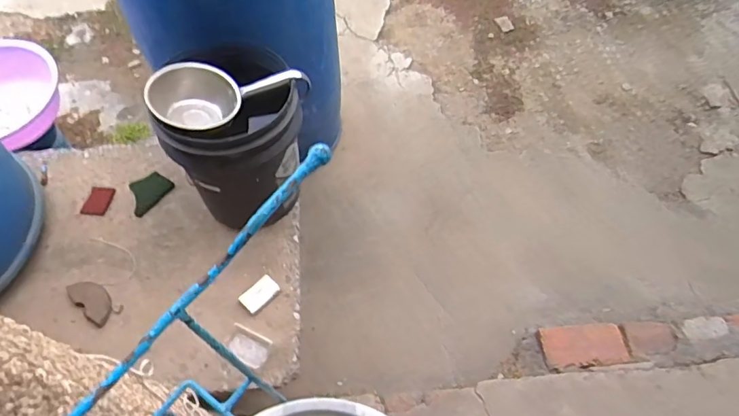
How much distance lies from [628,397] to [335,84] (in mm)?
1200

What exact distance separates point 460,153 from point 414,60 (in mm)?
505

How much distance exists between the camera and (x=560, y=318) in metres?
1.46

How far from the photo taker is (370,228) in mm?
1590

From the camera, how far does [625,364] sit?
131.4 centimetres

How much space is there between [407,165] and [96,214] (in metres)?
0.96

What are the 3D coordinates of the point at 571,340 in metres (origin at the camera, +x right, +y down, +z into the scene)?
(0.551, 0.362, 1.336)

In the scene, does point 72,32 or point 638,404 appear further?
point 72,32

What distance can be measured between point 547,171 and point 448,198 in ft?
1.39

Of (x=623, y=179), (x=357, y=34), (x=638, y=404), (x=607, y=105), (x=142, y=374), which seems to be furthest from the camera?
(x=357, y=34)

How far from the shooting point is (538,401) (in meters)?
1.26

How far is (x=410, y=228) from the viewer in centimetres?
160.8

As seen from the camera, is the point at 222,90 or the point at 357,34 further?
the point at 357,34

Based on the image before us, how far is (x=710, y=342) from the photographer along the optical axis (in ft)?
4.50

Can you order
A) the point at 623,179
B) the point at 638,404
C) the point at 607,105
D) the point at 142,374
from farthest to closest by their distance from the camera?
the point at 607,105
the point at 623,179
the point at 638,404
the point at 142,374

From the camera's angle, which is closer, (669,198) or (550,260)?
(550,260)

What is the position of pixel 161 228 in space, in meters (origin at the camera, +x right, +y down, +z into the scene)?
(-0.537, 0.052, 1.266)

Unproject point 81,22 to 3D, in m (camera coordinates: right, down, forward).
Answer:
(-1.240, -0.799, 2.105)

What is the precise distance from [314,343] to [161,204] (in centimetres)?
57.9

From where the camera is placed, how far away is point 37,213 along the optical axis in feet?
3.98

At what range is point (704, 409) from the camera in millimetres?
1244

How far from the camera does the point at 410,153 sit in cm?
172.1

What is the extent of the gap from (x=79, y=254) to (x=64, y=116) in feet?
2.85
